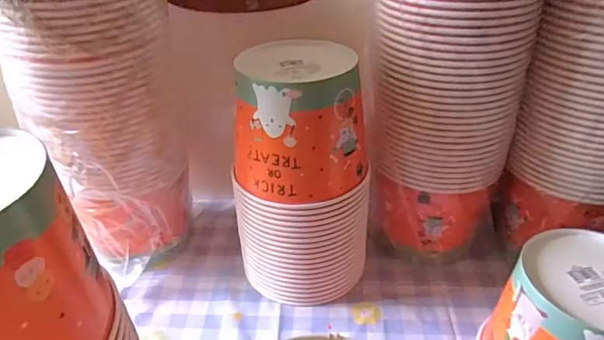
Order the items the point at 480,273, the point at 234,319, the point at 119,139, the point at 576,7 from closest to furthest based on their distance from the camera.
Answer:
the point at 576,7, the point at 119,139, the point at 234,319, the point at 480,273

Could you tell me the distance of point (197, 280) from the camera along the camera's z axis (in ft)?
2.028

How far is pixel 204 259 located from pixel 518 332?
40.4 centimetres

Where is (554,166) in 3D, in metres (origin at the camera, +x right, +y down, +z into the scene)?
(0.279, -0.004, 0.511)

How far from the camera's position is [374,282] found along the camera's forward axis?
1.977 ft

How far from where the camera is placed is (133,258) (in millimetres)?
612

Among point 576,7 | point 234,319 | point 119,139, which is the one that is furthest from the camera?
point 234,319

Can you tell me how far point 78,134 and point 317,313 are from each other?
33.7 centimetres

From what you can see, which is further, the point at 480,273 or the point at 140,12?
the point at 480,273

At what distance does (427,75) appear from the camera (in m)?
0.464

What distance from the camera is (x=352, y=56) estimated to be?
0.496 m

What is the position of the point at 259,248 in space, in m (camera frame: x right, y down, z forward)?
(-0.051, 0.095, 0.557)

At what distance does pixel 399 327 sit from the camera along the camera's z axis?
0.541 metres

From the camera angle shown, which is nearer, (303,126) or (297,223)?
(303,126)

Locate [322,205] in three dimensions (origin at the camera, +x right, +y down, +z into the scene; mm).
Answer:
(23, 39, 516)

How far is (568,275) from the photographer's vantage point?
1.420 ft

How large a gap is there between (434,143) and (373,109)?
8.7 centimetres

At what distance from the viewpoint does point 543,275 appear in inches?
16.97

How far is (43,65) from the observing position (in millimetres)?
436

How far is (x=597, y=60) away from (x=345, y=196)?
27.7 centimetres

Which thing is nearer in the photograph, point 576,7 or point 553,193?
point 576,7

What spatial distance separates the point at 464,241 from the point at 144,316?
0.419m

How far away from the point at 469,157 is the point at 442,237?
0.432 feet
